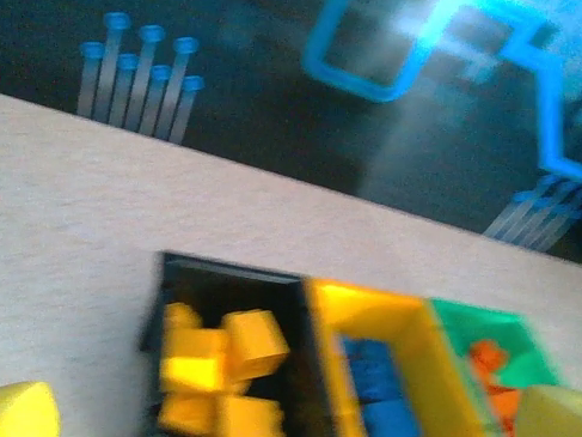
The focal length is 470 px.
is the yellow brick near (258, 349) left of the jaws yep
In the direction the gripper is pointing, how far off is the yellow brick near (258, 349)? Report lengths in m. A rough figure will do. 0.20
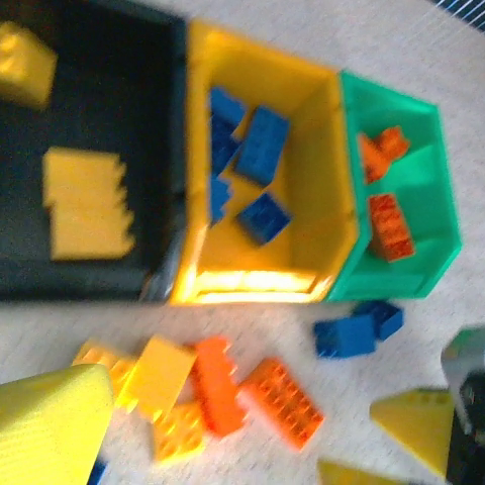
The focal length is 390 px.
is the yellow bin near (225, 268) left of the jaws yep
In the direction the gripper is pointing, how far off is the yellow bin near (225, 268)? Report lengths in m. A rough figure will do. 0.16
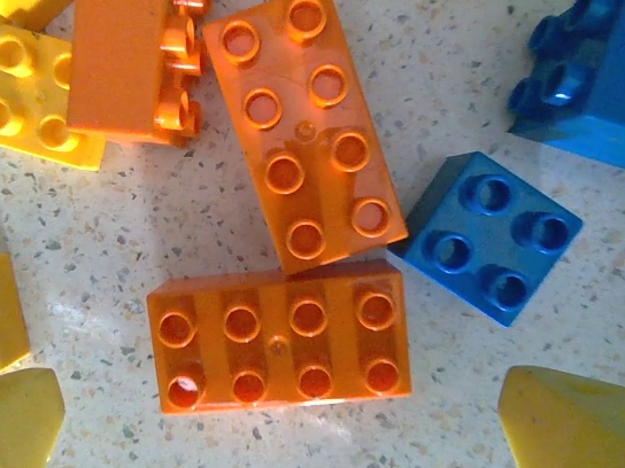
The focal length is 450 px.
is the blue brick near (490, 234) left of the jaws nope
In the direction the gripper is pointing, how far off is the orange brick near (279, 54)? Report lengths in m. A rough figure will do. 0.04
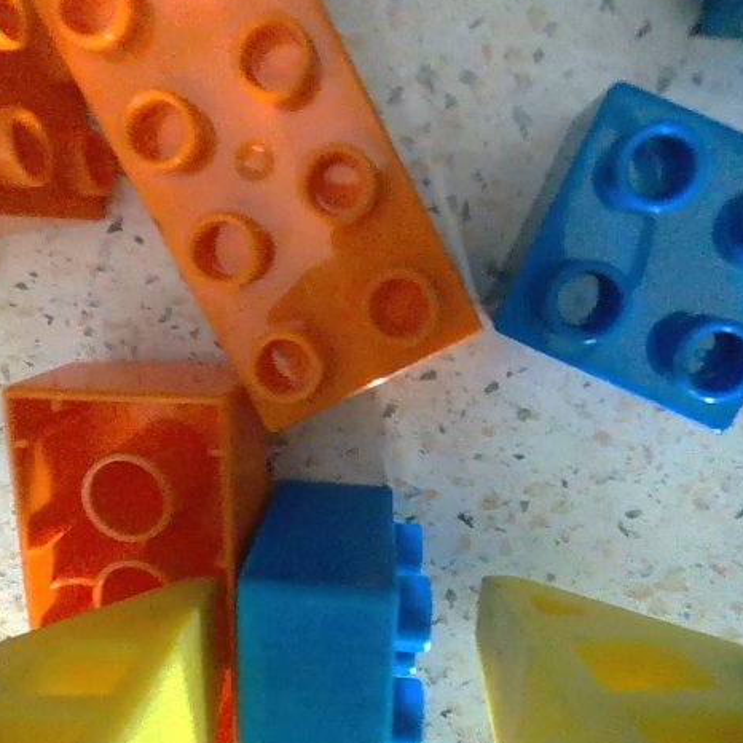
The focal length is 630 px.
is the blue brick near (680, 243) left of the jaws nope
